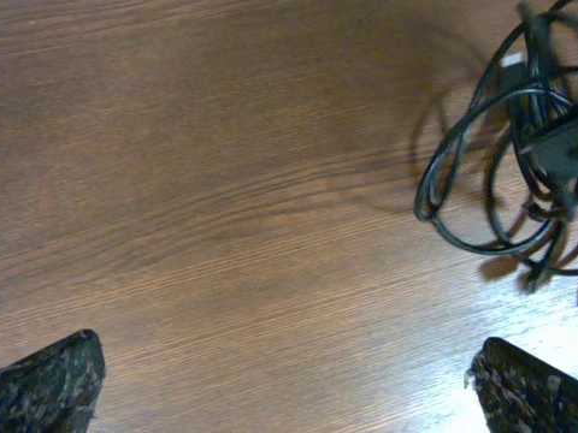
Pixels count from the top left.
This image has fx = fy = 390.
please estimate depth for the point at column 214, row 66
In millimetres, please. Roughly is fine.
296mm from the camera.
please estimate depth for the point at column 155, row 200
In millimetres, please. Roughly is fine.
285mm from the camera.
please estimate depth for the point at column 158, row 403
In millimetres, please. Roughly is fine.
277mm from the camera.
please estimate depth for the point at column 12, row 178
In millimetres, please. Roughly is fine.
276mm from the camera.
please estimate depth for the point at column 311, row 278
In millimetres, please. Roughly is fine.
295mm from the camera.
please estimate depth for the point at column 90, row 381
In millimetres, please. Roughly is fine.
90mm from the camera.
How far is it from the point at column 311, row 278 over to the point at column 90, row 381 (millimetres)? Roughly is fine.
Close to 214mm.
